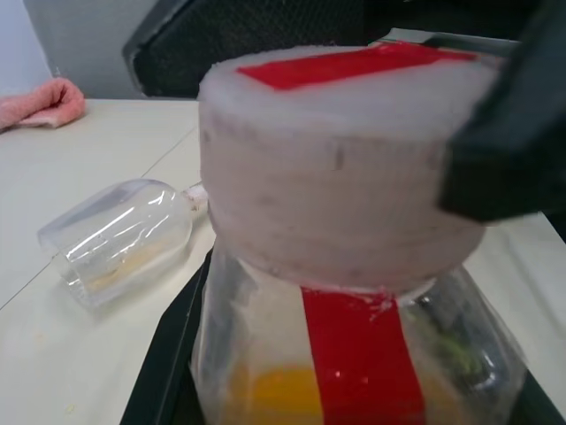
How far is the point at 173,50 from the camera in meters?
0.062

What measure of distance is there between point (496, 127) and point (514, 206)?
0.033ft

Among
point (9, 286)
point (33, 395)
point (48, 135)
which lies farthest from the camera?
point (48, 135)

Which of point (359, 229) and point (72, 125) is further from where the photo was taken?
point (72, 125)

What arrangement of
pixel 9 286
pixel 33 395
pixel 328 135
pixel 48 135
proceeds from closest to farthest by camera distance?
pixel 328 135, pixel 33 395, pixel 9 286, pixel 48 135

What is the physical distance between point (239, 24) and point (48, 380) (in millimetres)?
233

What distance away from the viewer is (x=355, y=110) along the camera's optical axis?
2.53 inches

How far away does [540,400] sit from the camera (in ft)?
0.201

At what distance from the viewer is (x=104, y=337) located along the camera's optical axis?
0.224 meters

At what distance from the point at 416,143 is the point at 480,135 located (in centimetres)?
2.1

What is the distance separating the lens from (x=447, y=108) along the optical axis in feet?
0.204

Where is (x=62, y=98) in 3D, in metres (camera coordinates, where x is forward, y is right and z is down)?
(0.596, -0.384, -0.207)

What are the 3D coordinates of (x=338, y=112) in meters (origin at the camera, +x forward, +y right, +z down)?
(0.064, 0.010, -0.019)

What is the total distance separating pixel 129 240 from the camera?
0.230 metres

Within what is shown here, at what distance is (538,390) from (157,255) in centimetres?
22.4

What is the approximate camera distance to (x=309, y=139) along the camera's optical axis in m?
0.062

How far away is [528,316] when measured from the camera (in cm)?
21.9

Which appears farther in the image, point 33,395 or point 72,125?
point 72,125

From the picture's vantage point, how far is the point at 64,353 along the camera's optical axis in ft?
0.715

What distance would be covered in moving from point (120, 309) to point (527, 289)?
0.908 ft

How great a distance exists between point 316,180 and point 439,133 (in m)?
0.023

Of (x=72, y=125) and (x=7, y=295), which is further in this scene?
(x=72, y=125)

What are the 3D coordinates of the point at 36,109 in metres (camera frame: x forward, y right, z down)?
(0.576, -0.414, -0.182)
